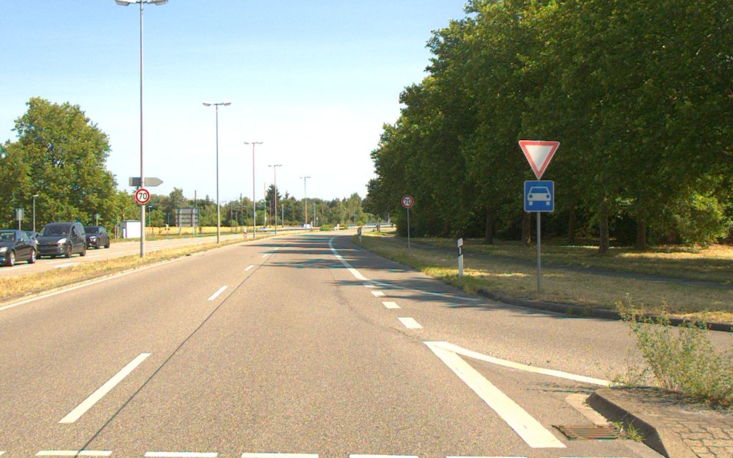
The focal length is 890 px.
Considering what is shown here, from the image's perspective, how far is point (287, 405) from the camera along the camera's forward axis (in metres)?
7.57

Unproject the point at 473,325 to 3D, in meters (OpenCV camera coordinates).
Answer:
(1.64, 1.41, 13.81)

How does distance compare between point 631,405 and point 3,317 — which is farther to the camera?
point 3,317

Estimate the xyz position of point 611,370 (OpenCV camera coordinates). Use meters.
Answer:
(2.40, 1.32, 8.87)

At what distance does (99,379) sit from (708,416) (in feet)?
18.3

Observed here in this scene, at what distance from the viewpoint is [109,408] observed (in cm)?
737

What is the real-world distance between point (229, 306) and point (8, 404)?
29.7ft

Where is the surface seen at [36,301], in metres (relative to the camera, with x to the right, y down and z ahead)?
(-6.60, 1.39, 17.51)

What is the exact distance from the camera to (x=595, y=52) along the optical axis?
31.8 m

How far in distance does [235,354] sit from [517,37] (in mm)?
37256

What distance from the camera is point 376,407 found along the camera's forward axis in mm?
7565

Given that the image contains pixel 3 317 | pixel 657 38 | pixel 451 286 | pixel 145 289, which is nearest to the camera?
pixel 3 317

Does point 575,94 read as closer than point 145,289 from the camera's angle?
No

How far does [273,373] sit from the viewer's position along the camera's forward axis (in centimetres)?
910

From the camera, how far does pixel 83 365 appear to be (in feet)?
31.5

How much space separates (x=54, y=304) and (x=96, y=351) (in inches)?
265

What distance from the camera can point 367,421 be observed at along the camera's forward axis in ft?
23.1

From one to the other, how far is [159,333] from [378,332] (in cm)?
311

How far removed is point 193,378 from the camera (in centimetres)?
886

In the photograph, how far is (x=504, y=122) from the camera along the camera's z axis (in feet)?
160

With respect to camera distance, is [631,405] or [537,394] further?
[537,394]

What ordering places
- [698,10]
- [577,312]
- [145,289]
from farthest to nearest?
[698,10]
[145,289]
[577,312]

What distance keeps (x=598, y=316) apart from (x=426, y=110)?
4885 centimetres
